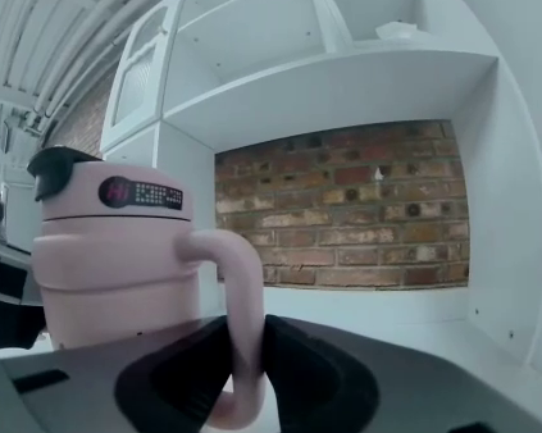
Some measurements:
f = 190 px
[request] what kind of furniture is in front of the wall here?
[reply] there's a white shelving or cabinet unit in front of the wall.
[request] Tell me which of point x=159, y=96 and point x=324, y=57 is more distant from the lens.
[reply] point x=159, y=96
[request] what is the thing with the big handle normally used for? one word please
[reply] drinking
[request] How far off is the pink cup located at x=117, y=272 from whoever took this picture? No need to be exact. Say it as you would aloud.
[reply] seven centimetres
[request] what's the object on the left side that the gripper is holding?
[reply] it's a pink tumbler-style mug with a handle and a dark lid piece.
